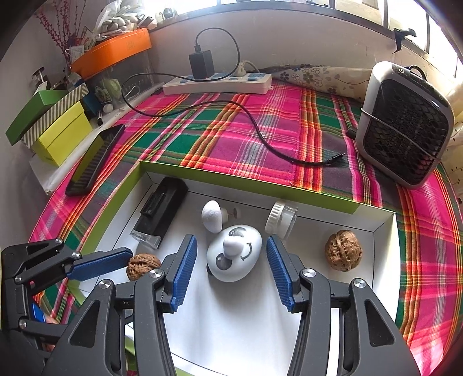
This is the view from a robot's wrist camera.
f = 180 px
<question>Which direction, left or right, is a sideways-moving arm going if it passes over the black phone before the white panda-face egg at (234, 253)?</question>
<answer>Right</answer>
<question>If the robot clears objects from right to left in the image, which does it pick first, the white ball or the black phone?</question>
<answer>The white ball</answer>
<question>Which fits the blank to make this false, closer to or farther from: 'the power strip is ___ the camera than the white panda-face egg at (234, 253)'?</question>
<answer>Closer to</answer>
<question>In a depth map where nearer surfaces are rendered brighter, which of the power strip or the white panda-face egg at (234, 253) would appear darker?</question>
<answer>The power strip</answer>
